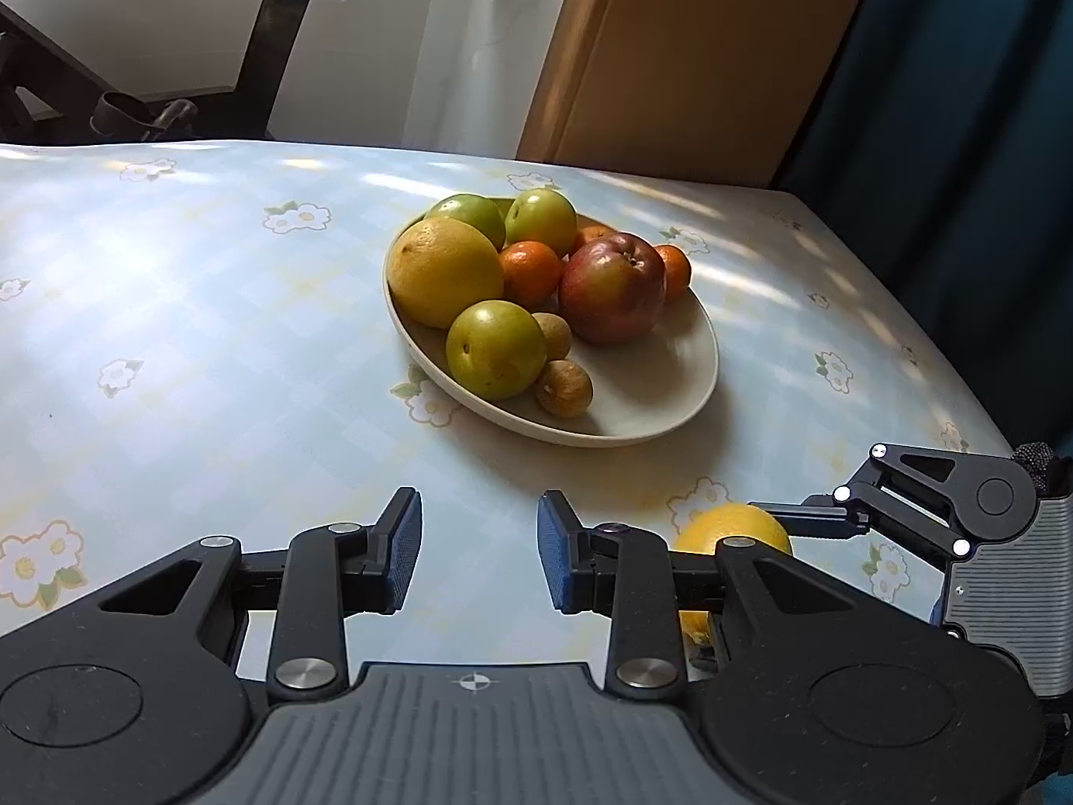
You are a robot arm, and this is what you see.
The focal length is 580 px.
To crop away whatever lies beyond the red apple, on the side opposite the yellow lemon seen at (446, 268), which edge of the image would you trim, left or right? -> right
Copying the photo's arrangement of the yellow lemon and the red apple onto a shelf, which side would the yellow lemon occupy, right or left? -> left
